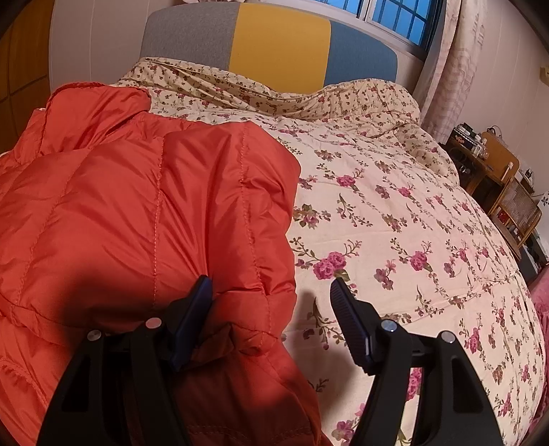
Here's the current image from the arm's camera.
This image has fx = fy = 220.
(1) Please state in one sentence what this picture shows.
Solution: The picture shows a red padded garment or similar fabric item on a bed with a floral cover, with the two dark fingers of a gripper in the foreground.
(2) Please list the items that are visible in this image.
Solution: A red padded fabric item, a bed with floral bedding, a padded headboard, a window, a curtain, a wooden chair, a cluttered desk or table, and black gripper fingers are visible.
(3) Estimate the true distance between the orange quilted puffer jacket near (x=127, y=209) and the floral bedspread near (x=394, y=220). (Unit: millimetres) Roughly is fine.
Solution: 241mm
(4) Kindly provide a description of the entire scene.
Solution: The scene is a bedroom in which a bed is covered with pale fabric patterned with pink flowers, and a bulky red padded fabric item lies on its left side. Behind the bed are a headboard with grey and yellow panels and a window with a curtain, while a wooden chair and a cluttered desk or table stand at the right. Two black gripper fingers extend into view from the bottom edge.
